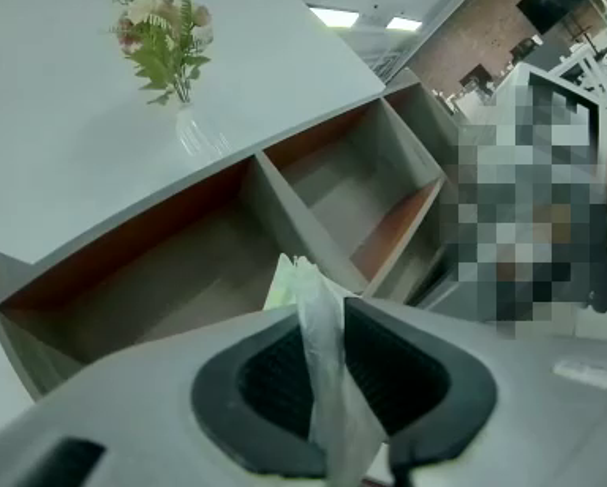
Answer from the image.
The depth of point (384, 139) is 45.1 centimetres.
Between point (350, 22) and point (424, 120), the one more in the foreground is point (424, 120).
Between point (372, 49) and point (350, 22), the distance is 201.0 centimetres.
In camera coordinates, point (386, 196) has a depth of 51.3 centimetres.
Point (433, 139) appears at a camera distance of 58.9 centimetres.
